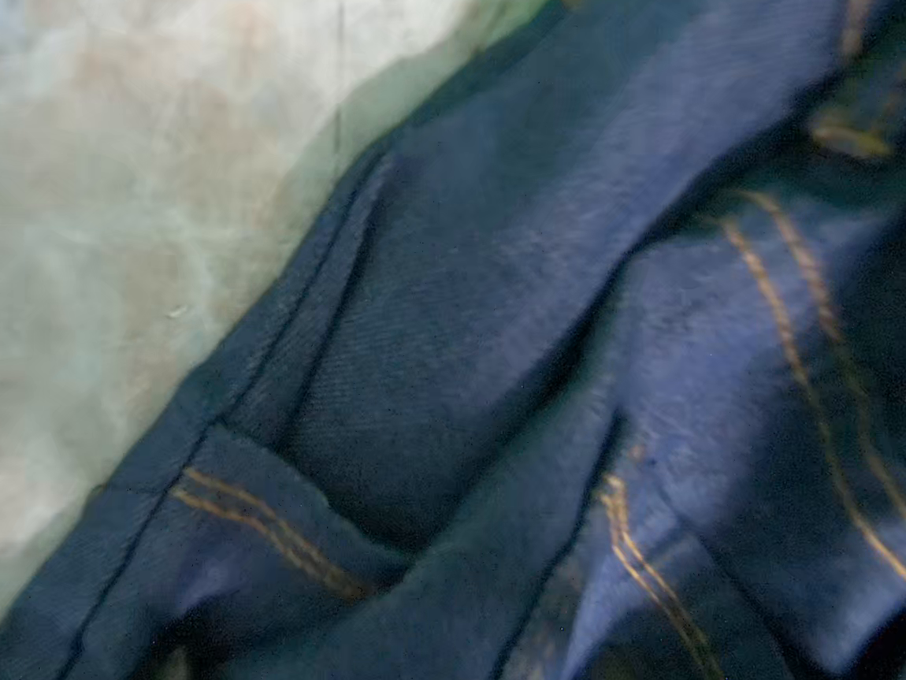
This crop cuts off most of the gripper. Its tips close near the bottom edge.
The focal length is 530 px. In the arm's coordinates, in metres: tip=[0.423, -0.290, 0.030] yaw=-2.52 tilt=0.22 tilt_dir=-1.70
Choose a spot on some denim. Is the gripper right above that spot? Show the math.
Denim: at (689, 370)
Where the gripper would land: (387, 670)
Offset right in the picture ~ 0.050 m
Offset up in the picture ~ 0.049 m
Picture right, in the arm's axes = (cos(yaw), sin(yaw)) = (cos(-2.52), sin(-2.52)) = (-0.813, -0.582)
Picture up, in the arm's axes = (-sin(yaw), cos(yaw)) = (0.582, -0.813)
Move = offset right * picture right + offset up * picture up = 0.050 * (-0.813, -0.582) + 0.049 * (0.582, -0.813) = (-0.012, -0.069) m
Goal = tip + move = (0.423, -0.290) + (-0.012, -0.069) = (0.411, -0.359) m
Distance to move = sqrt((-0.012)**2 + (-0.069)**2) = 0.070 m
Lined up (within 0.02 m)? 0.070 >= 0.02, so no
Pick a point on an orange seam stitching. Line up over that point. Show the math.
Orange seam stitching: at (800, 248)
Where the gripper would land: (387, 670)
Offset right in the picture ~ 0.061 m
Offset up in the picture ~ 0.068 m
Picture right, in the arm's axes = (cos(yaw), sin(yaw)) = (cos(-2.52), sin(-2.52)) = (-0.813, -0.582)
Picture up, in the arm's axes = (-sin(yaw), cos(yaw)) = (0.582, -0.813)
Move = offset right * picture right + offset up * picture up = 0.061 * (-0.813, -0.582) + 0.068 * (0.582, -0.813) = (-0.010, -0.091) m
Goal = tip + move = (0.423, -0.290) + (-0.010, -0.091) = (0.413, -0.381) m
Distance to move = sqrt((-0.010)**2 + (-0.091)**2) = 0.092 m
Lined up to begin with (within 0.02 m)? 0.092 >= 0.02, so no
